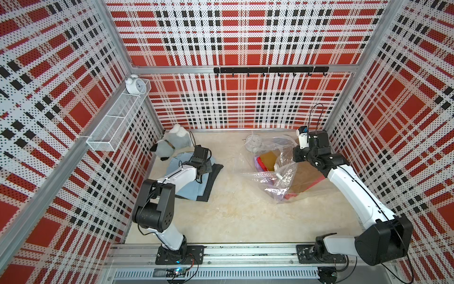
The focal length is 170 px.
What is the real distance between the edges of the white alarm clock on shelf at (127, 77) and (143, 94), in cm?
9.1
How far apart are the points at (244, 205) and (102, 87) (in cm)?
84.2
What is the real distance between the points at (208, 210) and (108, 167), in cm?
49.5
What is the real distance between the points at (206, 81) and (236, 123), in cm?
38.5
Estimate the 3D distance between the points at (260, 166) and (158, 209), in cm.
64.9
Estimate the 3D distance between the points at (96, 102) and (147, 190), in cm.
48.7
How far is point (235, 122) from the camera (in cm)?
125.6
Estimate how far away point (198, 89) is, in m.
1.037
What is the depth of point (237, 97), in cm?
108.9
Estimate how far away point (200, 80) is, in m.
0.991
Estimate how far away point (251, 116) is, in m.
1.229
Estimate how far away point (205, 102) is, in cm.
112.2
